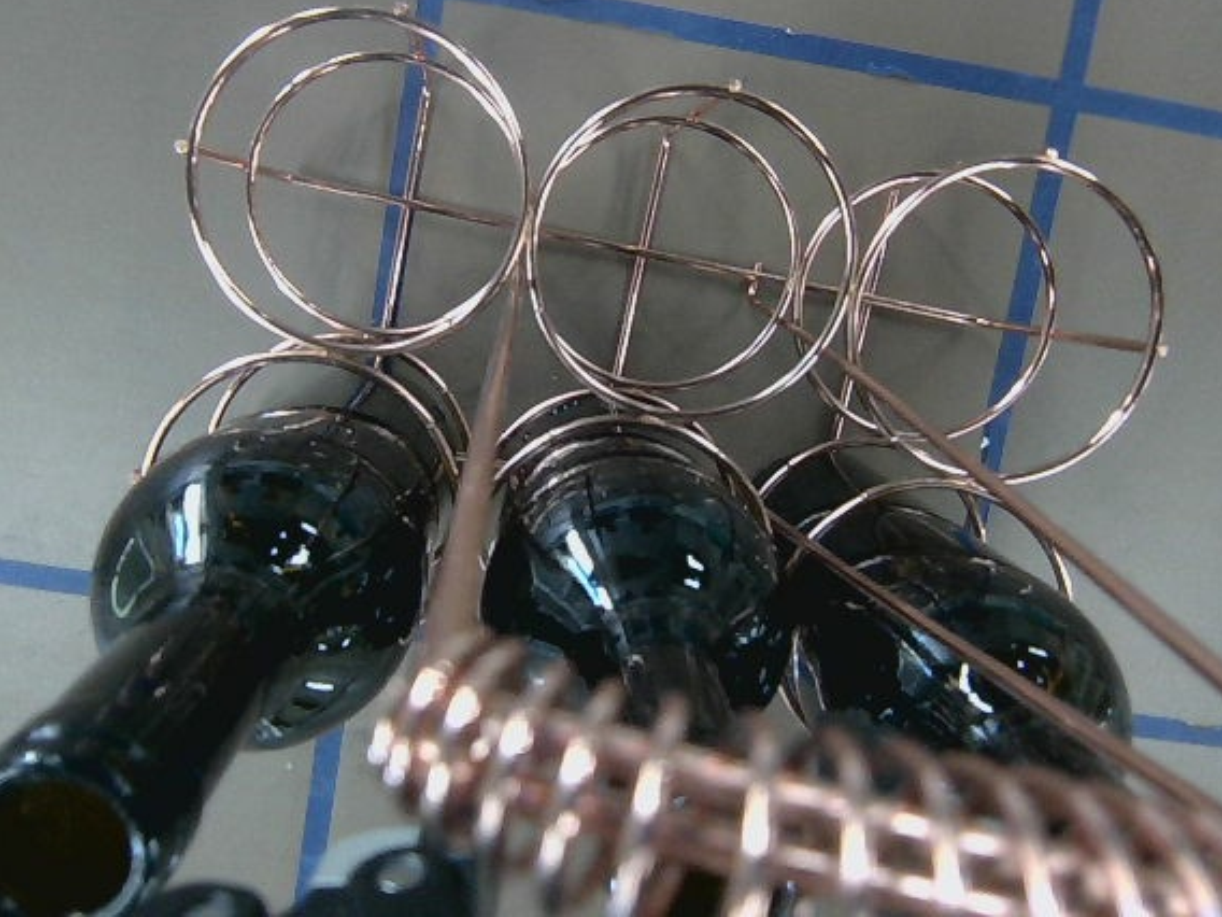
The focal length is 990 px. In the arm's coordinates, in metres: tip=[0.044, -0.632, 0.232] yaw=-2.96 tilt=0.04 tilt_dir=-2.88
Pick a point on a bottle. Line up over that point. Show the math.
Bottle: at (263, 562)
Going straight down, the gripper lands at: (661, 767)
Error right in the image ~ -0.074 m
Error up in the image ~ 0.025 m
Image right, in the arm's axes = (cos(yaw), sin(yaw)) = (cos(-2.96), sin(-2.96)) = (-0.984, -0.181)
Image up, in the arm's axes = (-sin(yaw), cos(yaw)) = (0.181, -0.984)
Move = error right * image right + error up * image up = -0.074 * (-0.984, -0.181) + 0.025 * (0.181, -0.984) = (0.077, -0.011) m
New position = tip + move = (0.044, -0.632) + (0.077, -0.011) = (0.121, -0.643) m
Distance to move = sqrt(0.077**2 + (-0.011)**2) = 0.078 m
Lined up to begin with (within 0.02 m)? 0.078 >= 0.02, so no
